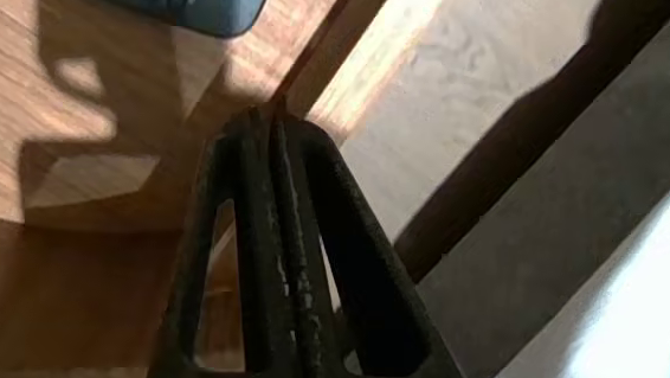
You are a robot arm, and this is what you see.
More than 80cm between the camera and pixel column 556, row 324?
nope
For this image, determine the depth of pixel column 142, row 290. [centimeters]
24.0
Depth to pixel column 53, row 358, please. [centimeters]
20.1
